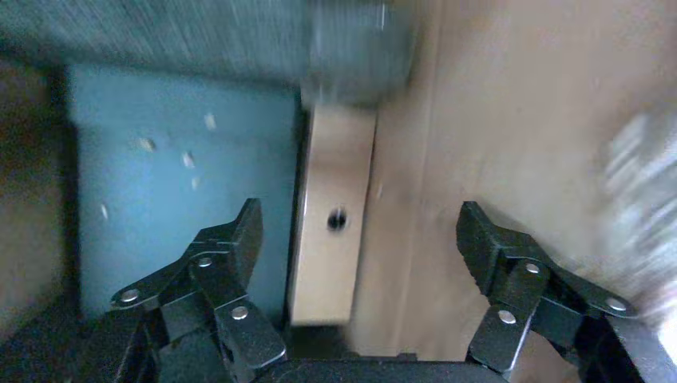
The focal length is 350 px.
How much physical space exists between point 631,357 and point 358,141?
200 millimetres

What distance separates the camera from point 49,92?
226 mm

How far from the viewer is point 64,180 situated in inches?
9.56

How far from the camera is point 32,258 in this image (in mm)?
240

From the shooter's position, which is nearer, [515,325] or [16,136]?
[515,325]

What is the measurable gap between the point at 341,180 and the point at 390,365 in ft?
0.640

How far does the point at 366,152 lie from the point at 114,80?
0.592ft

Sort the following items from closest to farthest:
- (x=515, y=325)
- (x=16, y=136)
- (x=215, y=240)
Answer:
1. (x=515, y=325)
2. (x=215, y=240)
3. (x=16, y=136)

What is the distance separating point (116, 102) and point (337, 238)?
18.4 cm

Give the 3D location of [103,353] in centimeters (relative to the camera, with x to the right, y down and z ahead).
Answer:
(-5.1, 3.4, 7.4)

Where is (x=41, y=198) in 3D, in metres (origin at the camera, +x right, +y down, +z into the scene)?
(-0.204, 0.002, 0.235)

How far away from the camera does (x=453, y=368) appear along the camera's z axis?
0.071 meters

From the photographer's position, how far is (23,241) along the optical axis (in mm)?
233

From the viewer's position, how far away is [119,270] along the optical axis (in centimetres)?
26.8

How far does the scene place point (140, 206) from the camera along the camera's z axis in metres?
0.260

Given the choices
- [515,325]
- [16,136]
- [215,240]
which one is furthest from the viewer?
[16,136]

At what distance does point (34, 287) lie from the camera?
0.247m

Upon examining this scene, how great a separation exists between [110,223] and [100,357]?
0.221 meters

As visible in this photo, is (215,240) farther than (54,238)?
No

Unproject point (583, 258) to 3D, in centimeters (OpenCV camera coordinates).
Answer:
(8.1, 2.1, 11.5)

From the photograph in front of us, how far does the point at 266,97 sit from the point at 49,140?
0.484 feet

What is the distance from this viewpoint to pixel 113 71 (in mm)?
232
